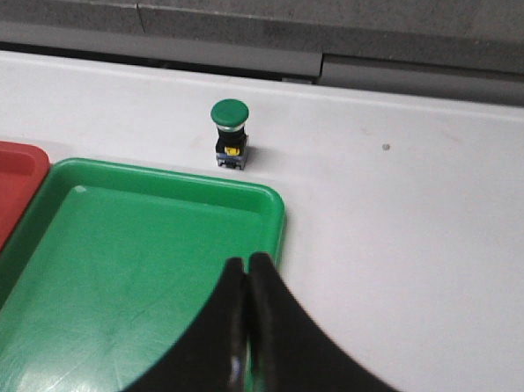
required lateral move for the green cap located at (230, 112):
left
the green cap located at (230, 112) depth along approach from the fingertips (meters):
0.32
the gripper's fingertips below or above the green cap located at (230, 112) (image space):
below
